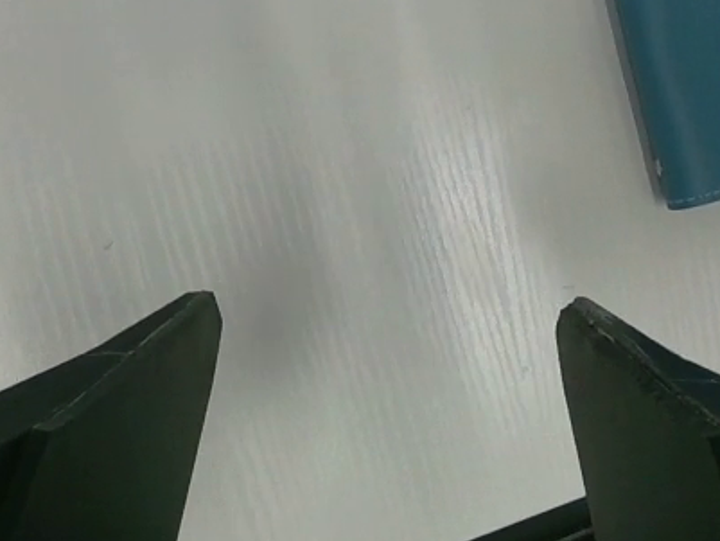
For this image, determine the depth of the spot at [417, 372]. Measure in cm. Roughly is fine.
The spot at [417, 372] sits about 23 centimetres away.
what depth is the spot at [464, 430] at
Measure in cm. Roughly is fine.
It's roughly 24 centimetres from the lens.
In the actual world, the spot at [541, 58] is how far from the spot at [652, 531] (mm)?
I get 175 millimetres.
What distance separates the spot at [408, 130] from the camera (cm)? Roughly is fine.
The spot at [408, 130] sits about 22 centimetres away.
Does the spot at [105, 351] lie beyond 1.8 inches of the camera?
Yep
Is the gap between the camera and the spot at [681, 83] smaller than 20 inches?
Yep
